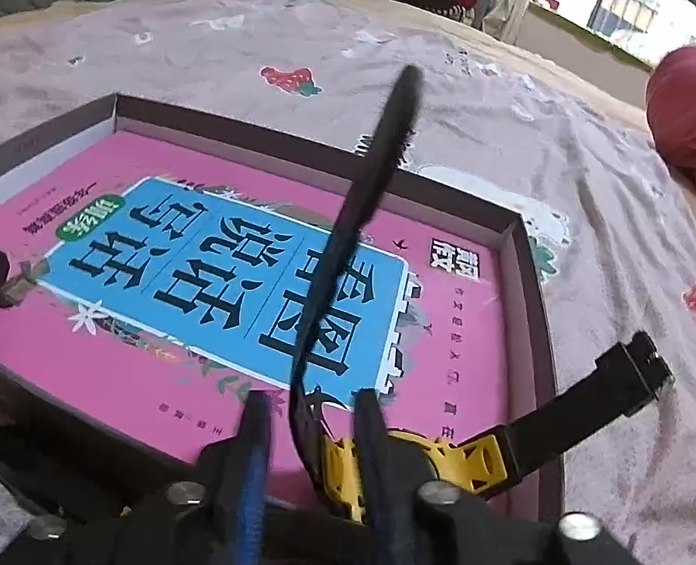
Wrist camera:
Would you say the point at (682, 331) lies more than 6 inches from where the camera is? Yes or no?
yes
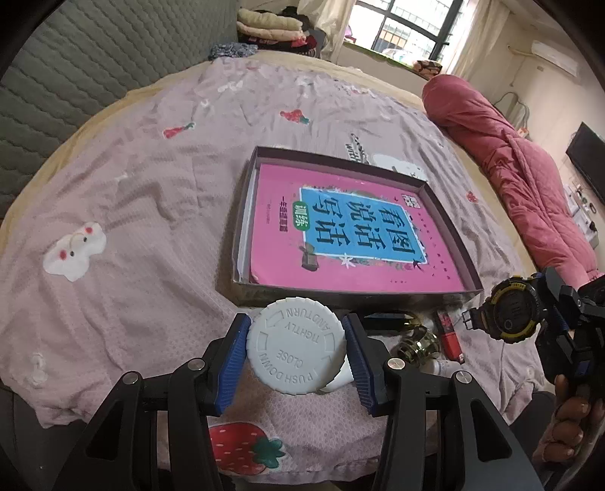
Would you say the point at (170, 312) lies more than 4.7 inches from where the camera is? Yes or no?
yes
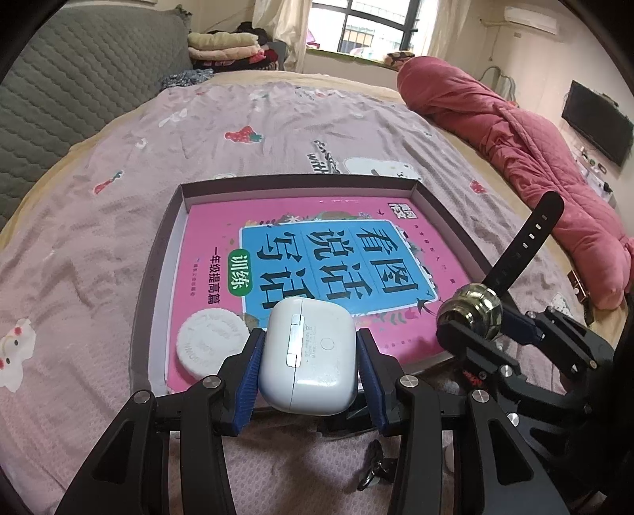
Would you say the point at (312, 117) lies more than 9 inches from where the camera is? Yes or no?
yes
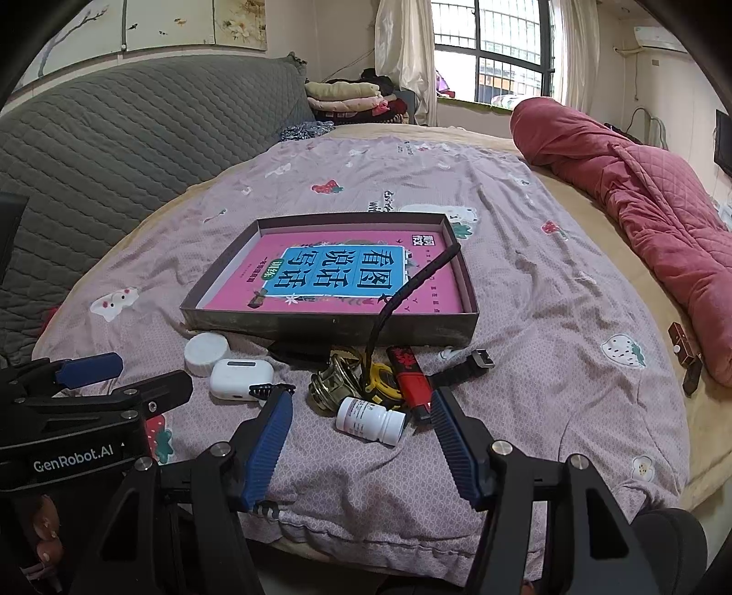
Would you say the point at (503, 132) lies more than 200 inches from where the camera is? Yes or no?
no
